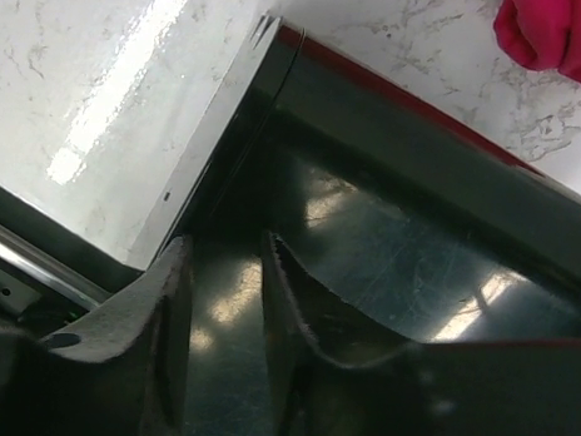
Input: Am I, at my fingertips, closer than 10 centimetres to the red cloth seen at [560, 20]? Write 1 for yes and 0 for no.
Output: 0
